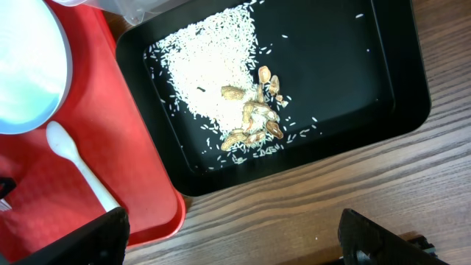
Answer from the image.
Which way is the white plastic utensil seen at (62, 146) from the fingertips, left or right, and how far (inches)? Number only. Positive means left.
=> 8.6
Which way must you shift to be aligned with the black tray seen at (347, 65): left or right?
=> right
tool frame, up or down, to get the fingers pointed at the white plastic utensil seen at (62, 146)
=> down
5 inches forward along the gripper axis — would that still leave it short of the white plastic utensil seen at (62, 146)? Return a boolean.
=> True
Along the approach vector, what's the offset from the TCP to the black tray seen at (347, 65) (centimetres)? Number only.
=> 18.7
